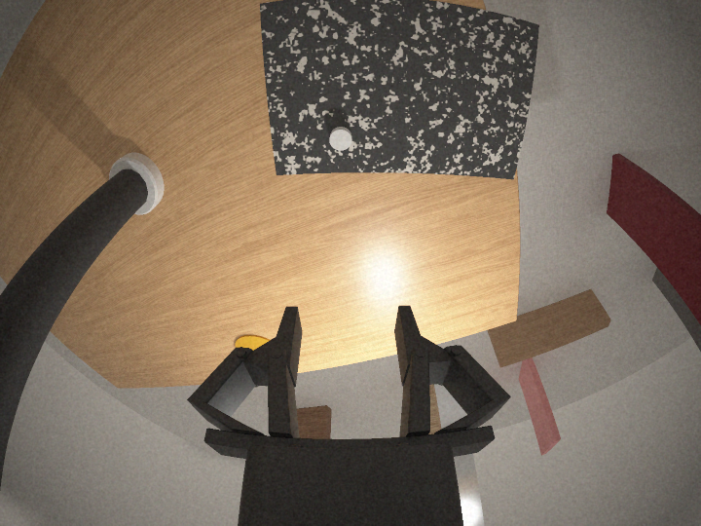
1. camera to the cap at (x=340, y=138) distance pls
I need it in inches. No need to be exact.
It's 12 in away.
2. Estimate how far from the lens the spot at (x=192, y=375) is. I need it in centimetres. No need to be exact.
Estimated at 69 cm.
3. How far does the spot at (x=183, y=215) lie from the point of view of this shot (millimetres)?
Around 380 mm.
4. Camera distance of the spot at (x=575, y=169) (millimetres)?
1121 mm from the camera.
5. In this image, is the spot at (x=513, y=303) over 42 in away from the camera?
nope
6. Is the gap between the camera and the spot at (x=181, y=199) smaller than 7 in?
nope
